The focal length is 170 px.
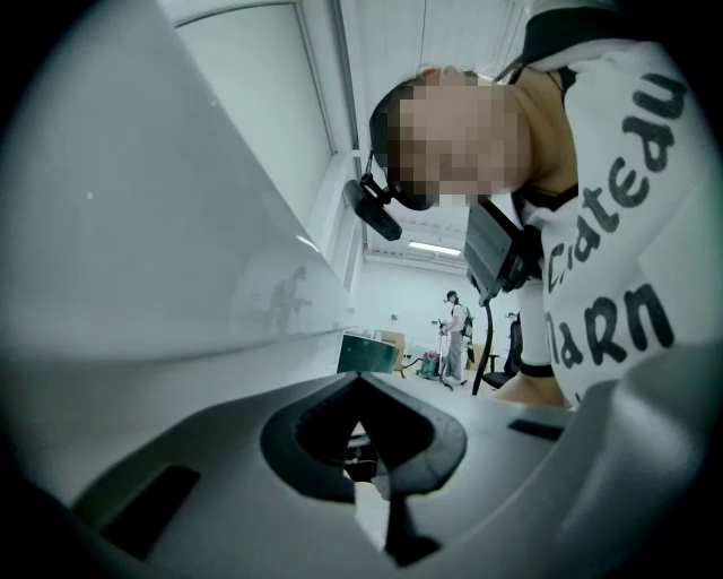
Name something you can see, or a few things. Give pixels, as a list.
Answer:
- white wall (148,227)

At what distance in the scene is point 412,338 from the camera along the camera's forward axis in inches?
158.87

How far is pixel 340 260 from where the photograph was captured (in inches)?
94.39

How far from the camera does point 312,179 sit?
1354mm

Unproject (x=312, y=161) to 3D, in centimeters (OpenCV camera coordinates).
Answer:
(-42.1, -112.2, 125.0)

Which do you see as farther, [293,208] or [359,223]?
[359,223]

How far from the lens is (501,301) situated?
395.8 centimetres

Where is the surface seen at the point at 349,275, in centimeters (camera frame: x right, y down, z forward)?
(-20.5, -25.9, 315.4)

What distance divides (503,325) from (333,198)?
520.3 centimetres

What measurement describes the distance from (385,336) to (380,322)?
127.5 cm

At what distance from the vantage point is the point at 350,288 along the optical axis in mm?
3172

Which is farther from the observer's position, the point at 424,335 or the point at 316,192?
the point at 424,335

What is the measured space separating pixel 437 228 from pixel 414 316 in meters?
2.145

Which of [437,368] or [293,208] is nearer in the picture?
[293,208]

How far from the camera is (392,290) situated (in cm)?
426.0

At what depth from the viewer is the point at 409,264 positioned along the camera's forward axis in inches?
164.73

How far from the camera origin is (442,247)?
3270 mm

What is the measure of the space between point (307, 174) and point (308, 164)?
0.090 meters
